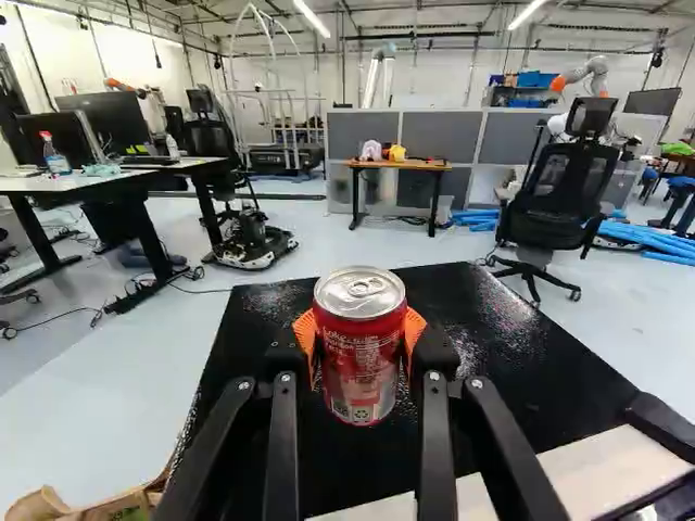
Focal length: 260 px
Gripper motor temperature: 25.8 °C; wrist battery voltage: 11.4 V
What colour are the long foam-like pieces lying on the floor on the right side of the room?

The long pieces on the floor are blue.

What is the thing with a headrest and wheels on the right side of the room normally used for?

Sitting on at a desk

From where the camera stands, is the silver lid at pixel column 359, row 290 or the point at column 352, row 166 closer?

the silver lid at pixel column 359, row 290

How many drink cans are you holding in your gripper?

One can

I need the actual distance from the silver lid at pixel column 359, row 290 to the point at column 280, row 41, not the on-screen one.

8.44 m

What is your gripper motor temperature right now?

25.8 °C

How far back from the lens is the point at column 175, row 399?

1.10 m

